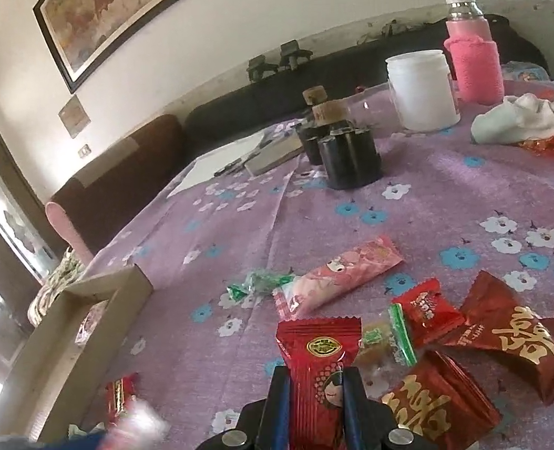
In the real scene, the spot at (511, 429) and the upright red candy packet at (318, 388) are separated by 91 mm, point to point.
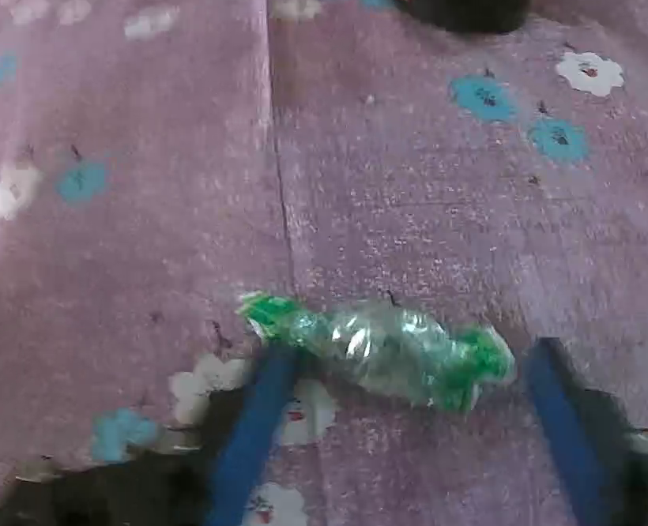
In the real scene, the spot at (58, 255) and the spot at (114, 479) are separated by 99 mm, point to point.
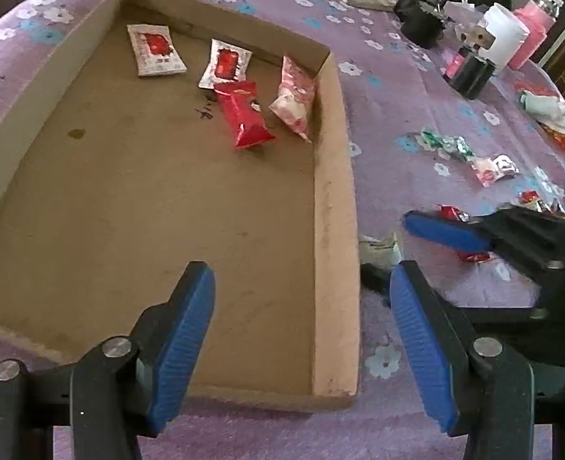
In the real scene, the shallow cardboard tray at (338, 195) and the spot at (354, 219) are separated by 29 mm, point to point.
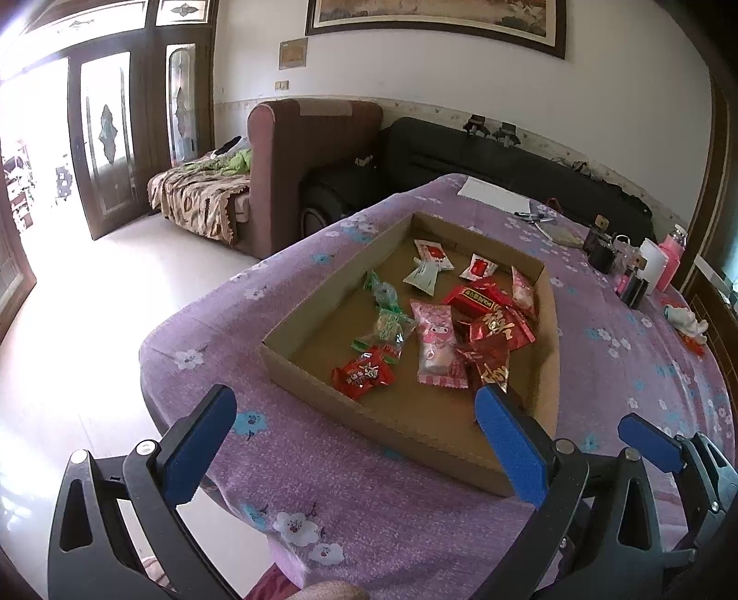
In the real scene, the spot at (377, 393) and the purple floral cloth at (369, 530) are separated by 99 mm, point to point.
